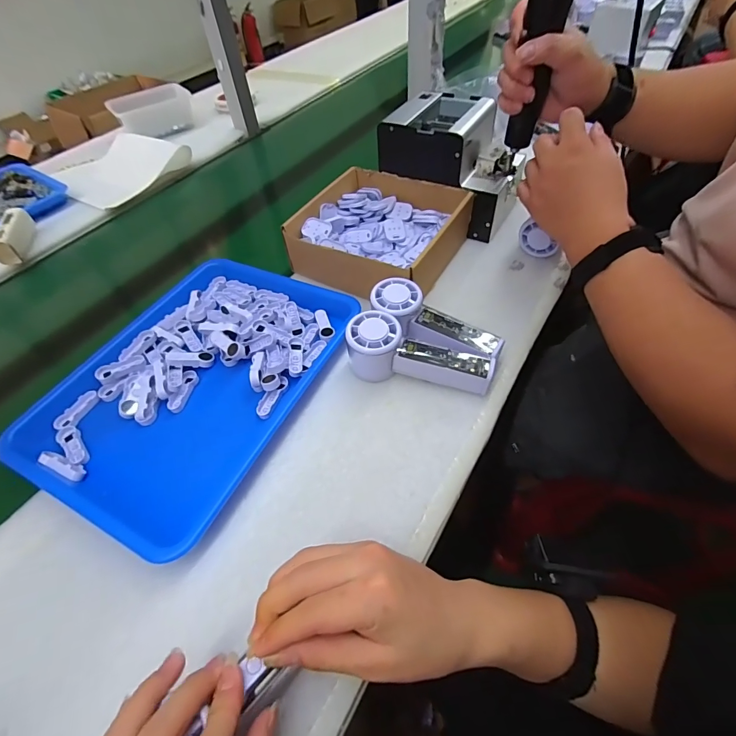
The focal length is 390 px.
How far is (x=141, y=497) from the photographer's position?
1.176 feet

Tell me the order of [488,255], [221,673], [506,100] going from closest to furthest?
[221,673]
[506,100]
[488,255]

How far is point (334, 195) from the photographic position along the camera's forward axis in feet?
1.912

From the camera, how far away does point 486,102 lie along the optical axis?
1.757 ft

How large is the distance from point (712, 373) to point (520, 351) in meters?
0.176

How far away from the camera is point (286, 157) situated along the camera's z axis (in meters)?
0.973

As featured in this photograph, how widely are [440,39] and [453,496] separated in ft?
2.160

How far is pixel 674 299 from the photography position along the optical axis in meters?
0.321

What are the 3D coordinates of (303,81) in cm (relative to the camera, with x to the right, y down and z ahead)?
(-17.8, -79.2, 107.3)

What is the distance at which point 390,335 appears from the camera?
39.9 centimetres

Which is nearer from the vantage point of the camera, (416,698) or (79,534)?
(79,534)

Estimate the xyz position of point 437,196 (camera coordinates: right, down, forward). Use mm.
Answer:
(102, -251, 570)

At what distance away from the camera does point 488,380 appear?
38.1cm

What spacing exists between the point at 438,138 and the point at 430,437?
0.389 meters

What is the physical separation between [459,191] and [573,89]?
0.538 ft

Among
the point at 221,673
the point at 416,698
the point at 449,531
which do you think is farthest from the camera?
the point at 449,531

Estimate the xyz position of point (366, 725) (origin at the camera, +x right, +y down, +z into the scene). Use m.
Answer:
(-0.003, 0.592, 0.644)

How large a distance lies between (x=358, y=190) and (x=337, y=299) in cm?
21.7

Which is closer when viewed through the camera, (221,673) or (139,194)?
(221,673)

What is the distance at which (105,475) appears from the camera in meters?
0.380

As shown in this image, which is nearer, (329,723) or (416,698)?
(329,723)

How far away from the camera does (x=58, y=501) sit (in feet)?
1.142

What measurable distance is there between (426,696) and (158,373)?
704 millimetres
